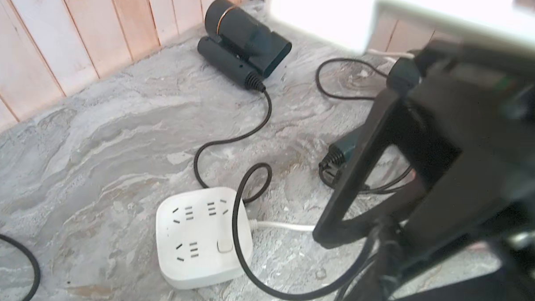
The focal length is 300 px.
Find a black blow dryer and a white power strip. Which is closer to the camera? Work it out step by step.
Black blow dryer: pixel (245, 40), depth: about 47.5 cm
White power strip: pixel (191, 260), depth: about 29.1 cm
Comparison: 29.1 < 47.5
Answer: white power strip
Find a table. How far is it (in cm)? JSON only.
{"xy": [48, 177], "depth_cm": 37.3}
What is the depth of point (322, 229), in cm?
15.2
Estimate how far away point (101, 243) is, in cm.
32.9
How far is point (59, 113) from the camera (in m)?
0.435
